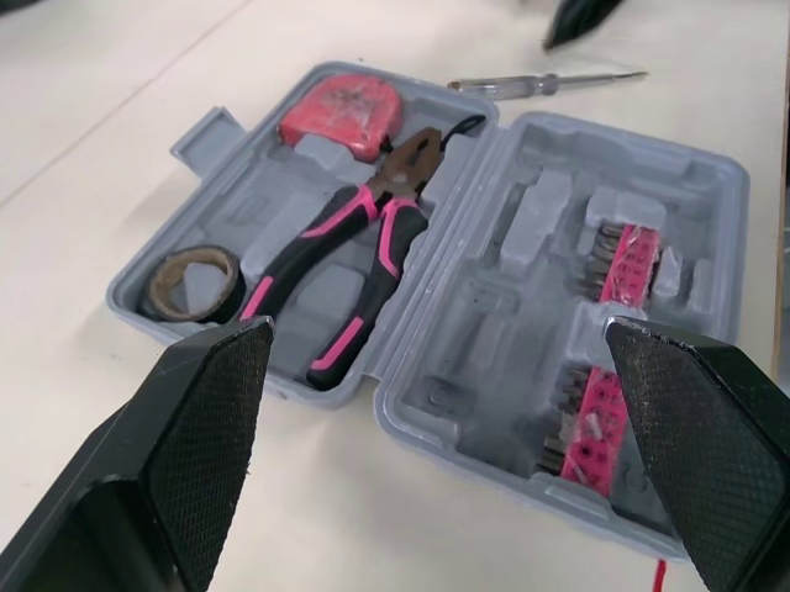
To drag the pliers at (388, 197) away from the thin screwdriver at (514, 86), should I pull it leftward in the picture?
Yes

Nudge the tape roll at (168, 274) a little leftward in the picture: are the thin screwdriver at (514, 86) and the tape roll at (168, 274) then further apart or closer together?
Further apart

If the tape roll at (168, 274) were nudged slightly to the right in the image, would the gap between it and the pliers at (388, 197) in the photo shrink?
Yes

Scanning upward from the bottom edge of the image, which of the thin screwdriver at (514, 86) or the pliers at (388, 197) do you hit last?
The thin screwdriver

